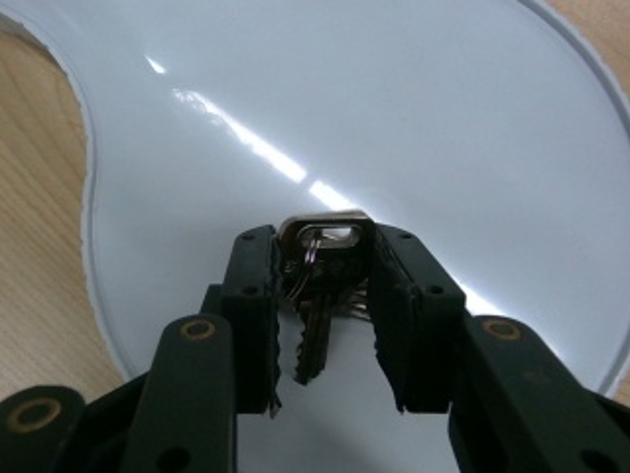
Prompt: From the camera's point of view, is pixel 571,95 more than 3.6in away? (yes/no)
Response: Yes.

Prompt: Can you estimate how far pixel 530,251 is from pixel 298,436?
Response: About 85mm.

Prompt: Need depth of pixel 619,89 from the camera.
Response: Roughly 132mm.

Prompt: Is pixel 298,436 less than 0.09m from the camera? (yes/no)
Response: No.

